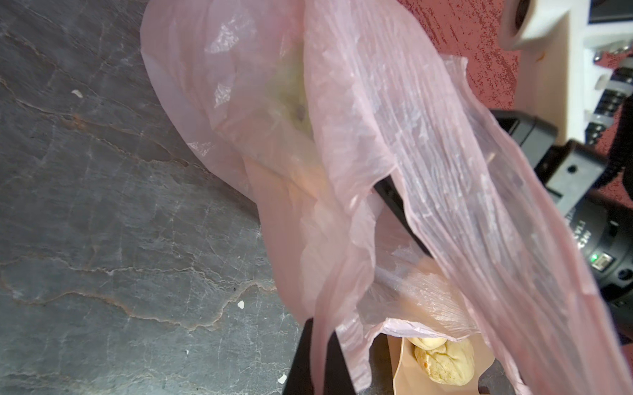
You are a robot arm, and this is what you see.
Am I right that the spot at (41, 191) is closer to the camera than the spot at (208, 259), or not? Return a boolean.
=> true
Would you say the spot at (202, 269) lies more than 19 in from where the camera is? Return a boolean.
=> false
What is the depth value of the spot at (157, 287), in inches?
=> 7.1 in
